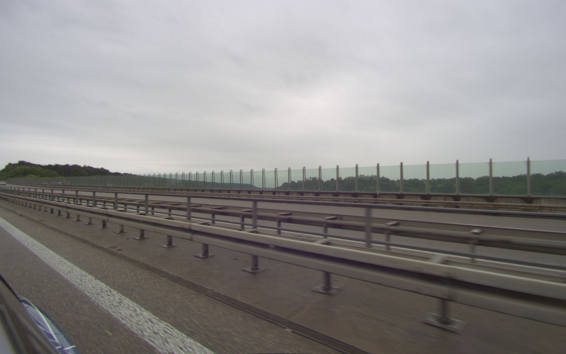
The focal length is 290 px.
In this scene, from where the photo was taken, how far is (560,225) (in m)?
13.5

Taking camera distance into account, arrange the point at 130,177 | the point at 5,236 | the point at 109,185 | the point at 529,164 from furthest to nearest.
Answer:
1. the point at 109,185
2. the point at 130,177
3. the point at 529,164
4. the point at 5,236

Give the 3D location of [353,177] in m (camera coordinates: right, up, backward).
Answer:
(6.82, -0.16, -26.90)

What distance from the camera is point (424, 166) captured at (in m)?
23.1

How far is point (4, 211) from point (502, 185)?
3069 cm

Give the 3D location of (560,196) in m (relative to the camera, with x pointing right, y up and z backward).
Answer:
(17.14, -1.21, -17.89)

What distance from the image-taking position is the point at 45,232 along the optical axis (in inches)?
359

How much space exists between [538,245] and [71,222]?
12.7 metres

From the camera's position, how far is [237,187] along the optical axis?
3775 cm

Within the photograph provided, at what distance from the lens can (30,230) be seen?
9.63 metres

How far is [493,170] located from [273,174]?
20.3 meters

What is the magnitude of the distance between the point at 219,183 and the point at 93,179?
53.6m

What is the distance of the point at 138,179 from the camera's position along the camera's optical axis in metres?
57.3

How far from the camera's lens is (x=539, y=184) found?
18530 mm

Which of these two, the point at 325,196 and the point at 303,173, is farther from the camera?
the point at 303,173

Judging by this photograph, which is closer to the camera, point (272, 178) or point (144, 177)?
point (272, 178)

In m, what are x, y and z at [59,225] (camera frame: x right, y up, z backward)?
(-7.54, -1.66, -10.09)

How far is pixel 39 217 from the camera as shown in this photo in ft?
41.6

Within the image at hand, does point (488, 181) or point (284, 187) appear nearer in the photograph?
point (488, 181)

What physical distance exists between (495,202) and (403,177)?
6.35 metres

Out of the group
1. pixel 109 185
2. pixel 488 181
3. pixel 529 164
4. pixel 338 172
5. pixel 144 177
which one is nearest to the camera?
pixel 529 164

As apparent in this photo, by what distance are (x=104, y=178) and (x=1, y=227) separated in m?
68.5

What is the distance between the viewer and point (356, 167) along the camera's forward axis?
26.8 metres
